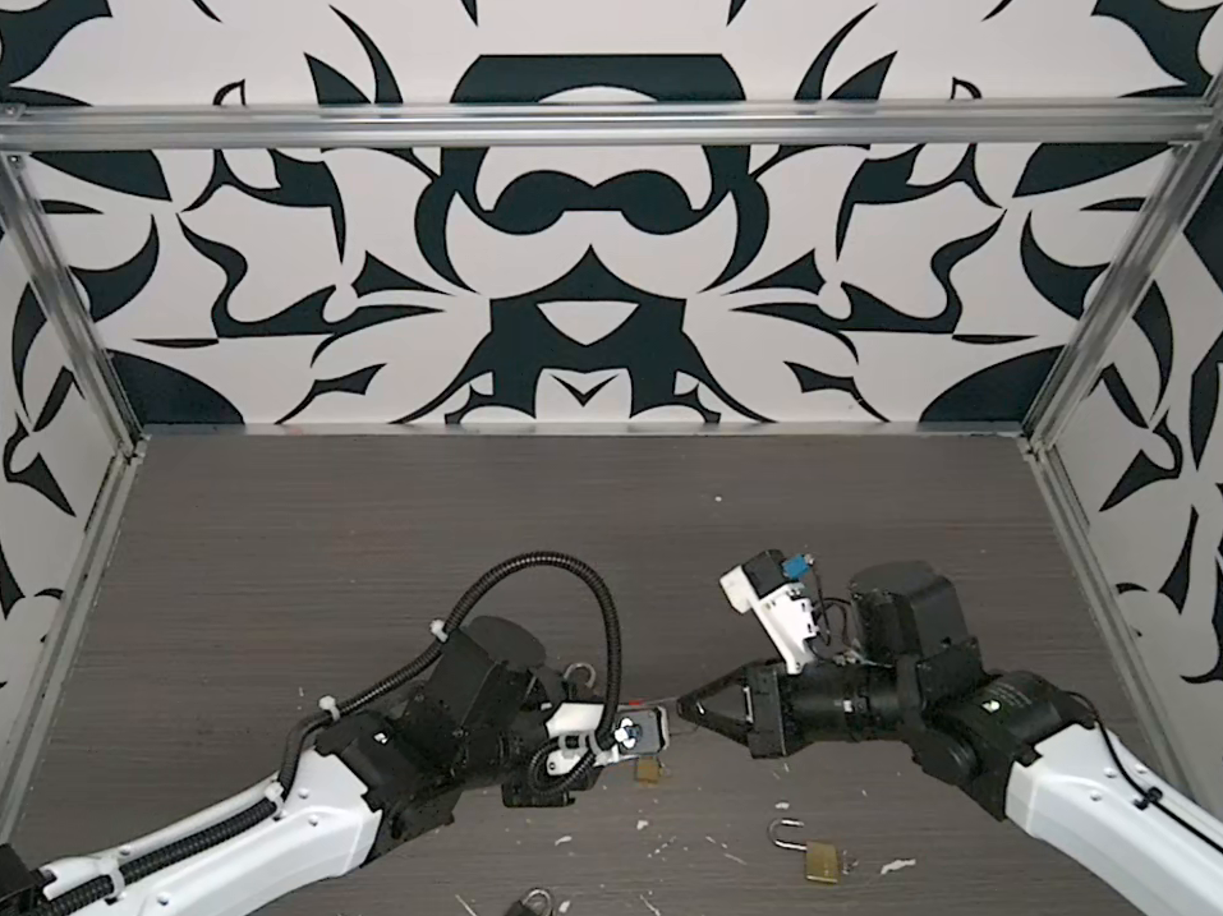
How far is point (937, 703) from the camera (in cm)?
62.6
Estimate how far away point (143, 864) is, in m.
0.465
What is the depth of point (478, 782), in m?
0.673
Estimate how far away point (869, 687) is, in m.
0.669
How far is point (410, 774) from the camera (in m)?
0.594
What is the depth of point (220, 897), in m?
0.496
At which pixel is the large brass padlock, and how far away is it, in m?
(822, 860), 0.882 m
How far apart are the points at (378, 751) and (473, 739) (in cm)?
6.1
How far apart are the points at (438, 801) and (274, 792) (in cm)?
12.1
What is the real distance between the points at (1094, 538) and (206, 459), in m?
1.125
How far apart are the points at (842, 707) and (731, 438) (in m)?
0.666
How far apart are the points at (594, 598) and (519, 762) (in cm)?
14.6
